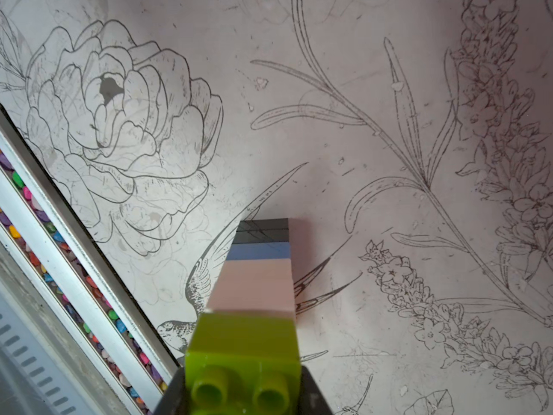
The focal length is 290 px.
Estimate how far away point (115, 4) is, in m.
0.166
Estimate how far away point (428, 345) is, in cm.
19.9
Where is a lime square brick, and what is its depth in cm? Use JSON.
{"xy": [243, 370], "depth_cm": 7.4}
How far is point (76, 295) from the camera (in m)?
0.223
